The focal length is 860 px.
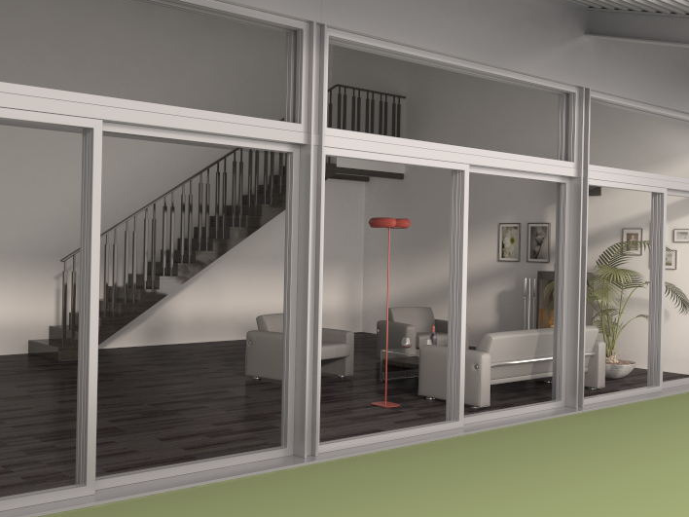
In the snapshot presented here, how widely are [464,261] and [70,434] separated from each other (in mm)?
3431

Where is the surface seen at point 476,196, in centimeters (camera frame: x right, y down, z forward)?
(206, -97, 1342)

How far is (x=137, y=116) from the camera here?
522cm

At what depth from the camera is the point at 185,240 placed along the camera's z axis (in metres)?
12.8

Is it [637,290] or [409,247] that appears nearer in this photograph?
[637,290]

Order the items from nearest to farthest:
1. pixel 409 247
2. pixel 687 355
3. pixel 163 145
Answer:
pixel 687 355
pixel 163 145
pixel 409 247

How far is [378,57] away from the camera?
49.8 feet

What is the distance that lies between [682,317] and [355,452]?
6.21 metres

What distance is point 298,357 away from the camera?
6.12 metres

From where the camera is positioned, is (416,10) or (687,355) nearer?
(416,10)

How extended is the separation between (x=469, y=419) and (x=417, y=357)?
2588 millimetres

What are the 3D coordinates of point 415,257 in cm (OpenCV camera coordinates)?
(119, -2, 1445)

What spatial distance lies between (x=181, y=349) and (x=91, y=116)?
7.73 metres

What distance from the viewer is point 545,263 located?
12421 mm

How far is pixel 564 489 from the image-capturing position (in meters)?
5.45

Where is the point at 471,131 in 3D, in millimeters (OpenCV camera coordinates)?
(2000, -1992, 13513)

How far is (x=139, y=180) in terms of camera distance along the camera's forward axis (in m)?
12.6

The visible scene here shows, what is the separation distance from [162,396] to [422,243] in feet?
22.2

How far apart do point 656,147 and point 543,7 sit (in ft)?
13.7

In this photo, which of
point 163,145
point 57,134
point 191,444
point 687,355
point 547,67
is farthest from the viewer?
point 163,145

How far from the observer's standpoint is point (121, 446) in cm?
641

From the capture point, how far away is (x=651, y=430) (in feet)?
23.9

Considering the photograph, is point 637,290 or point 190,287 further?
point 190,287
